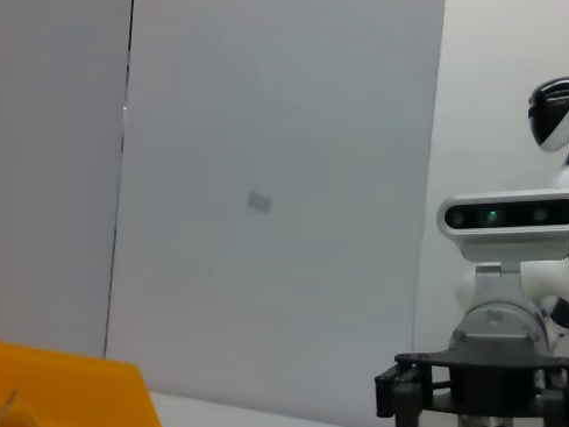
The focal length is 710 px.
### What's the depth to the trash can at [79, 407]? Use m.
0.581 m.

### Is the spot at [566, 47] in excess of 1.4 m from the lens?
Yes.

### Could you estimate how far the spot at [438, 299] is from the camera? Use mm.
2460 mm.

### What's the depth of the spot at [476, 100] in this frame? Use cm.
253.2 cm.

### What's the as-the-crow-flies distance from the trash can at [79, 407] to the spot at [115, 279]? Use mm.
375 mm.

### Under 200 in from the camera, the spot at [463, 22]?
Yes.

